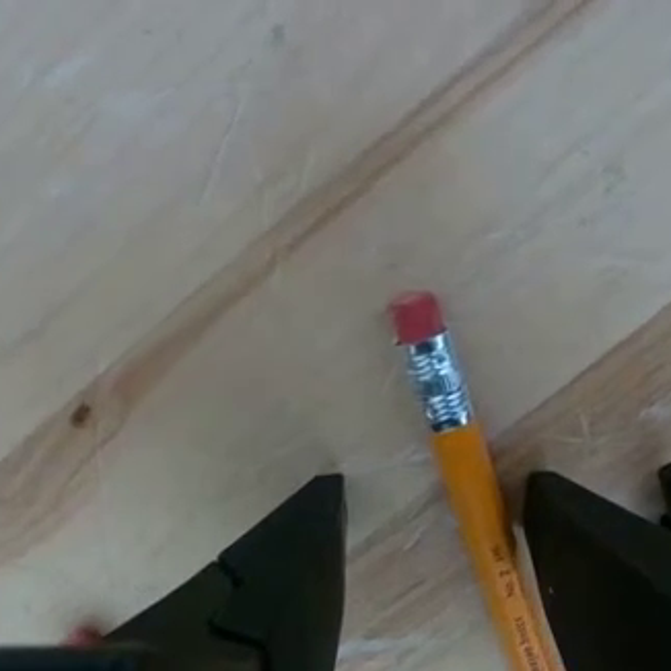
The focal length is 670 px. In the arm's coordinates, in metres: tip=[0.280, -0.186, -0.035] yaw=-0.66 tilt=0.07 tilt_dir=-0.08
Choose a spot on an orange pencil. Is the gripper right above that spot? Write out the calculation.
Orange pencil: pixel (466, 464)
Where the gripper would land: (431, 492)
Error right in the picture ≈ 0.002 m
Error up in the picture ≈ 0.014 m
Picture right, in the arm's axes = (cos(yaw), sin(yaw)) = (cos(-0.66), sin(-0.66)) = (0.790, -0.613)
Picture up, in the arm's axes = (-sin(yaw), cos(yaw)) = (0.613, 0.790)
Move = error right * picture right + error up * picture up = 0.002 * (0.790, -0.613) + 0.014 * (0.613, 0.790) = (0.010, 0.010) m
New position = tip + move = (0.280, -0.186) + (0.010, 0.010) = (0.290, -0.176) m
Length of the move = sqrt(0.010^2 + 0.010^2) = 0.014 m
Lined up (within 0.02 m)? 0.014 < 0.02, so yes
